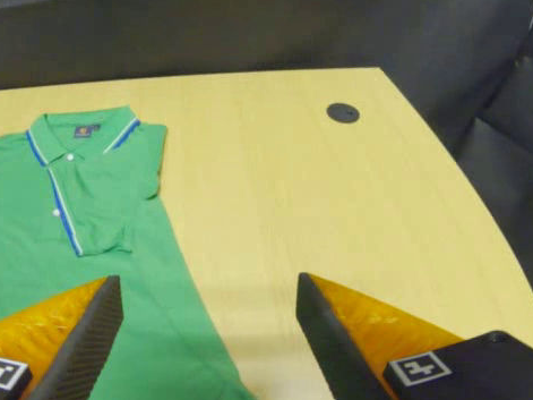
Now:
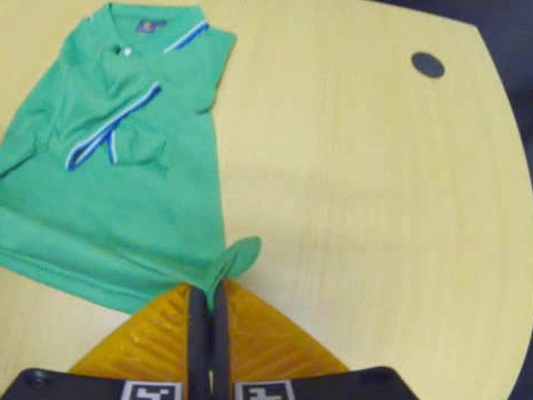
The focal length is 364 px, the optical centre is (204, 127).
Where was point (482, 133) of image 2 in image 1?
[412, 156]
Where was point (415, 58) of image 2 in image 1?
[330, 110]
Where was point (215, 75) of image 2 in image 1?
[155, 164]
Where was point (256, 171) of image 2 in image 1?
[214, 240]
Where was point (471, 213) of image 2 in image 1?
[425, 225]
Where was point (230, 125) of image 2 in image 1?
[178, 204]
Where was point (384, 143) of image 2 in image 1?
[323, 189]
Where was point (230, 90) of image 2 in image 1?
[170, 174]
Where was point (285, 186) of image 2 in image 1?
[245, 247]
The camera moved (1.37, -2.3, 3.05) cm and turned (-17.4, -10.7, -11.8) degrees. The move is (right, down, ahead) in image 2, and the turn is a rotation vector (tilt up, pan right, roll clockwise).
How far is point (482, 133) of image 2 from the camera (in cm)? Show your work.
Same point in image 1: (412, 156)
Lens distortion: too large to triangulate
Depth ≈ 37.2 cm
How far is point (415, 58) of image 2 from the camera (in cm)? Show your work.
Same point in image 1: (330, 110)
Lens distortion: too large to triangulate
Depth ≈ 45.7 cm
